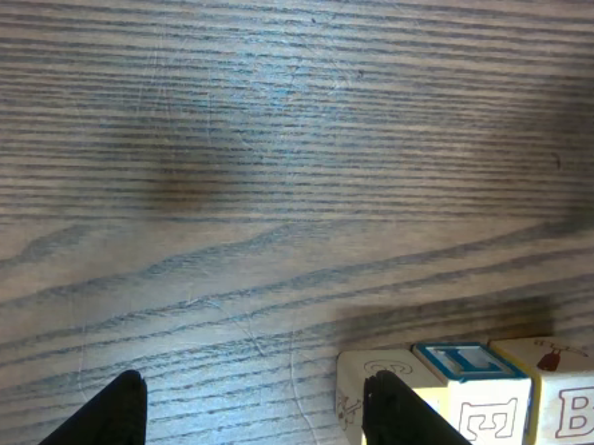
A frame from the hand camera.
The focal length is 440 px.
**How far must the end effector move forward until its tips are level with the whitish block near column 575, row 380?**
4.4 centimetres

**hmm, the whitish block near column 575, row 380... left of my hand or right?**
Right

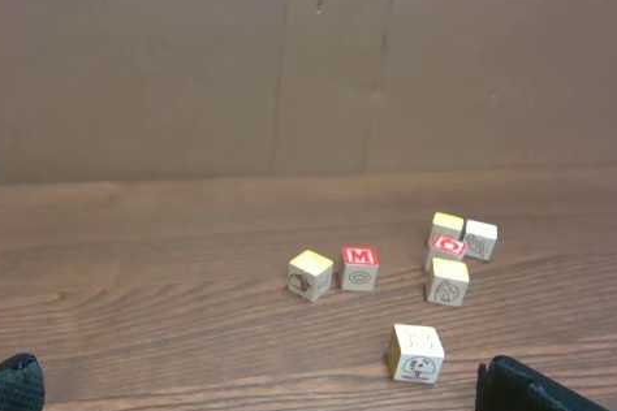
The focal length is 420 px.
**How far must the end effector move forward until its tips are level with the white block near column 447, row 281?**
24.6 centimetres

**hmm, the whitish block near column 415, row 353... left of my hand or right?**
Right

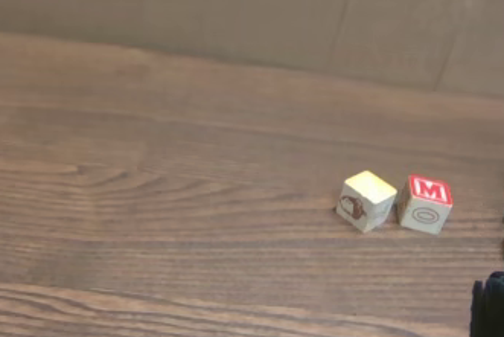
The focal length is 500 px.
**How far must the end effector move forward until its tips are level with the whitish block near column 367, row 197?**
23.1 centimetres

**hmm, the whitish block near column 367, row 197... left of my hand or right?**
Right

